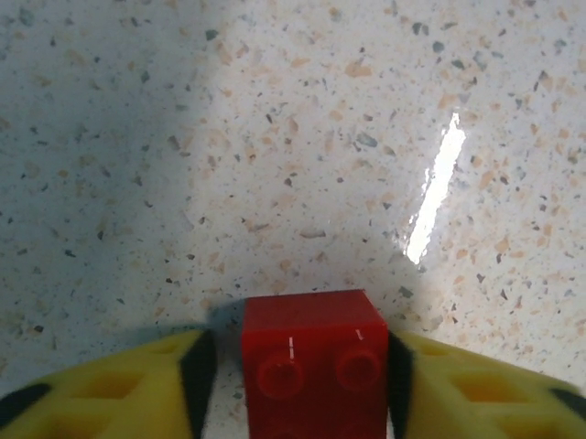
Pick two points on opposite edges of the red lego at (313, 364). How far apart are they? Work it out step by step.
True span: about 3.1 cm
Opposite edges: (244, 364), (385, 364)
Apparent span = 385 - 244 = 141 px
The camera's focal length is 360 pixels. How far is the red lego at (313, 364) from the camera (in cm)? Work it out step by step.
Distance from the camera = focal length * true span / apparent span = 360 * 3.1 / 141 = 7.9 cm
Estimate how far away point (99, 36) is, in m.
0.079
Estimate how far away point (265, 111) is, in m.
0.084
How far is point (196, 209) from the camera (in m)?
0.087
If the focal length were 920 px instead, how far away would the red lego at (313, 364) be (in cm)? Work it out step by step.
Distance from the camera = focal length * true span / apparent span = 920 * 3.1 / 141 = 20.2 cm
